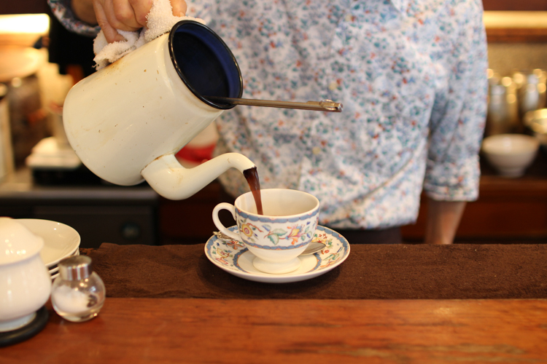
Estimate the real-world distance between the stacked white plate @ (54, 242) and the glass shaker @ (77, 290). 13.3 cm.
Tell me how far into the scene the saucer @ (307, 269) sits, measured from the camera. 72.3 cm.
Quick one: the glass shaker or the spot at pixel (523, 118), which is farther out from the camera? The spot at pixel (523, 118).
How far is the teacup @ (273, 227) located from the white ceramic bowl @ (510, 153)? 101.5 cm.
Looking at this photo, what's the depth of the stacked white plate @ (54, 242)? 74.4 cm.
